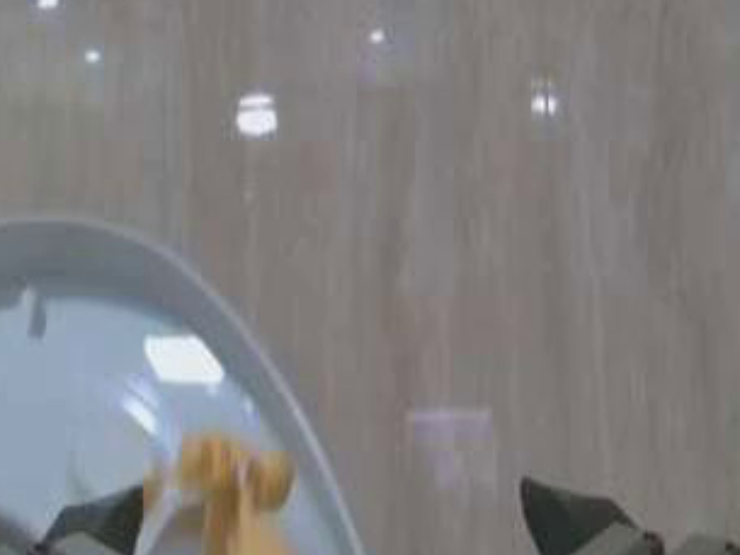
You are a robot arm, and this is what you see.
The straight-line distance between the surface at (581,333) and the surface at (491,393) is 3 in.
The surface at (491,393) is at a depth of 23 in.
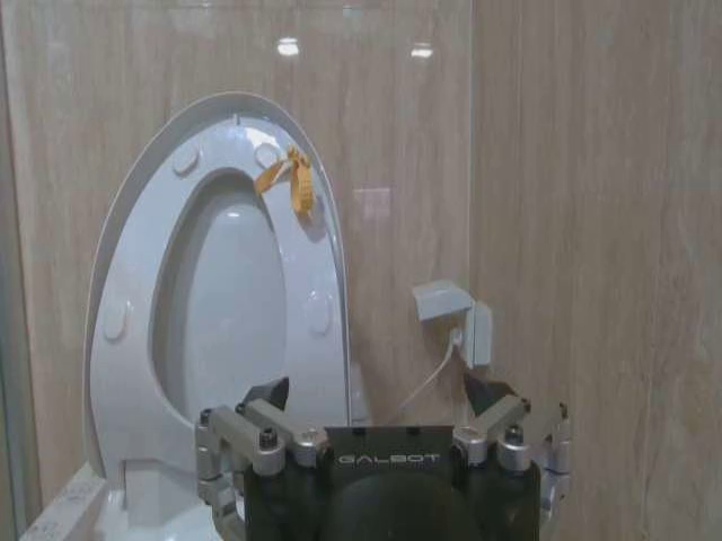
The straight-line distance between the surface at (143,454) and the surface at (56,74) is 28 in.
The surface at (720,278) is at a depth of 12 in.
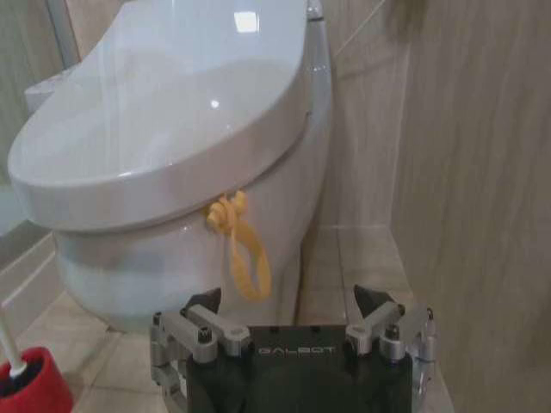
The straight-line distance between the surface at (417,249) and the surface at (267,208) is 22 in.
The surface at (126,363) is at a depth of 26 in.
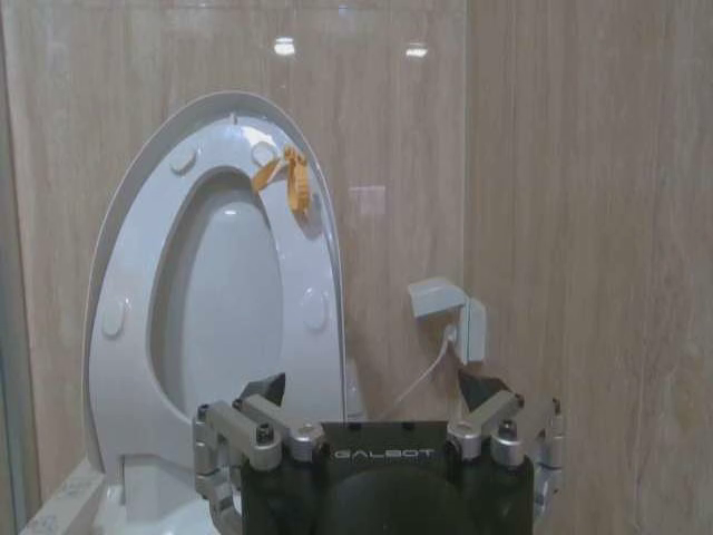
The straight-line distance between the surface at (613,446) and the surface at (224,145) is 24 in.
The surface at (233,341) is at a depth of 24 in.
